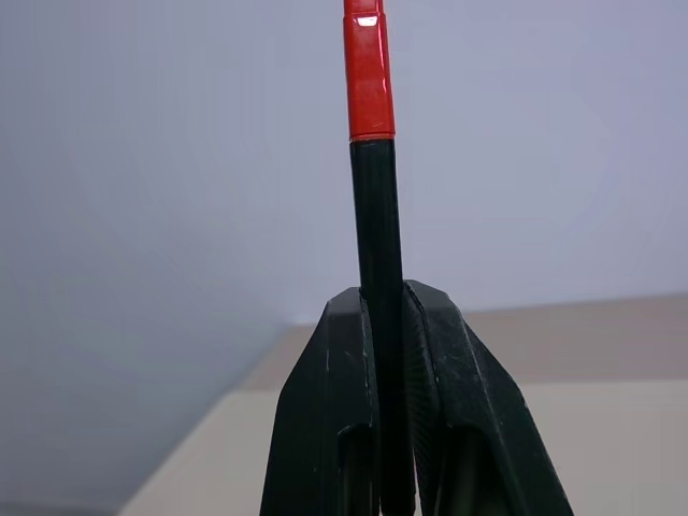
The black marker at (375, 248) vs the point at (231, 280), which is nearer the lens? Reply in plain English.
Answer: The black marker at (375, 248) is in front.
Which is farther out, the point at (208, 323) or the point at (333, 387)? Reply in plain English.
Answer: The point at (208, 323), I'd say.
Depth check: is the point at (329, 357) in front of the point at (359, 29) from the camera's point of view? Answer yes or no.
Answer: yes
